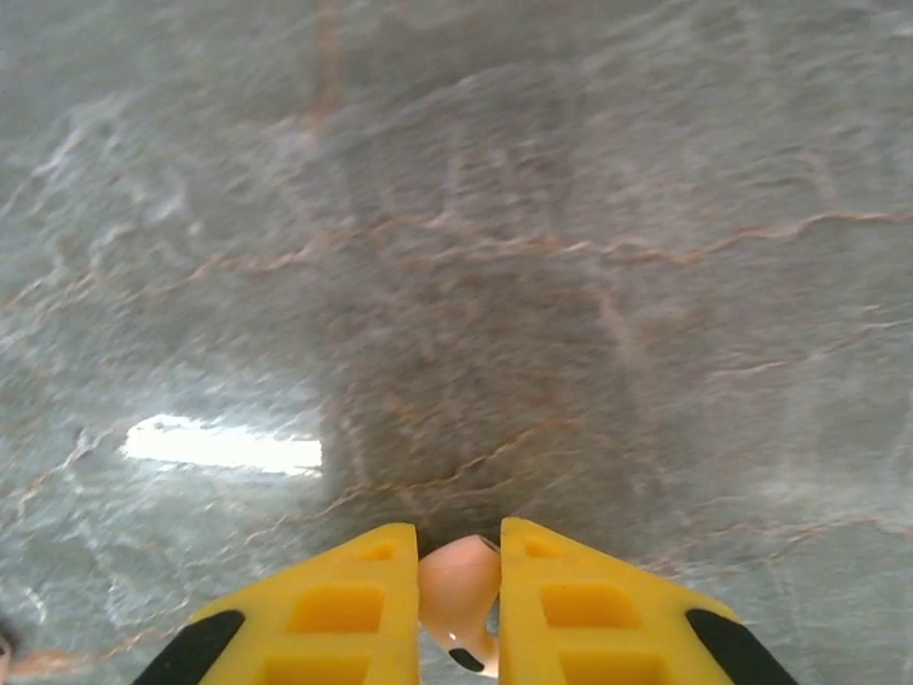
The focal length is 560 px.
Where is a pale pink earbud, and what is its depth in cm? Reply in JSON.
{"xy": [460, 585], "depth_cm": 8.8}
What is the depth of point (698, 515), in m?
0.093
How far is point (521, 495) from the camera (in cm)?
9.1
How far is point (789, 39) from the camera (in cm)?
6.9
